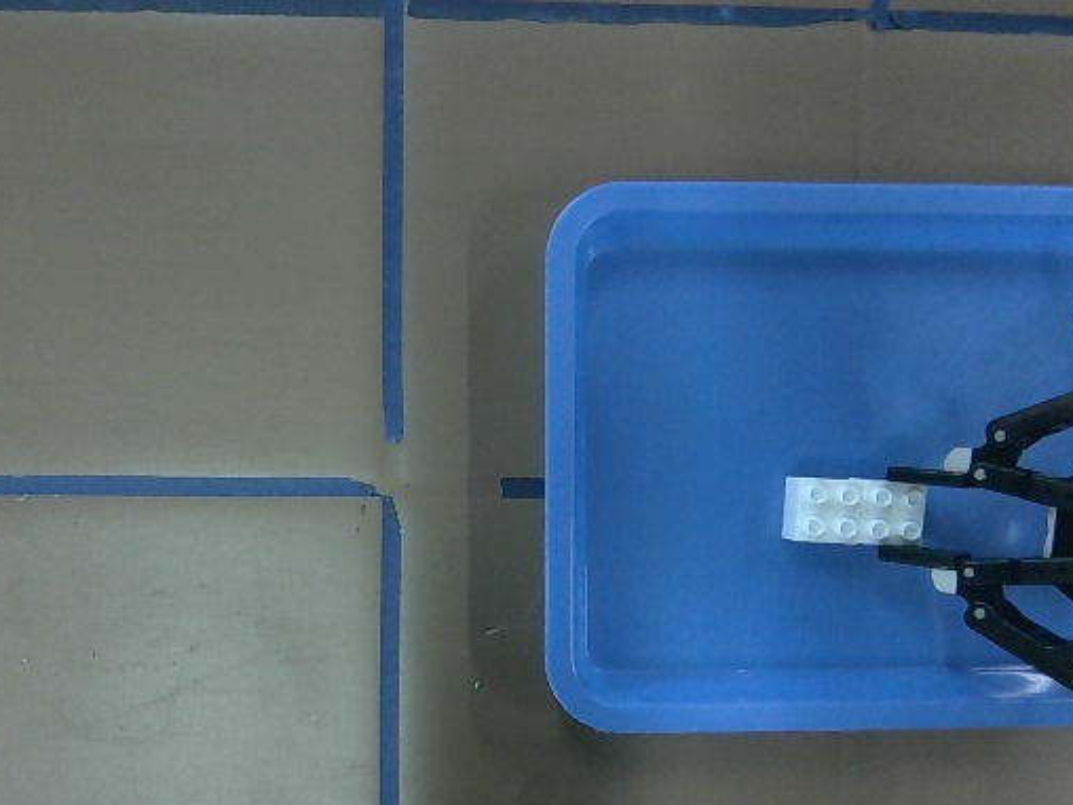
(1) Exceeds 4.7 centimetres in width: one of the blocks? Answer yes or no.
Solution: no
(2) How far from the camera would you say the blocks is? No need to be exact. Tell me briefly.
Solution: Estimated at 49 centimetres.
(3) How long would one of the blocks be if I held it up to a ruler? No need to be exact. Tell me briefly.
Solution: Roughly 7 centimetres.
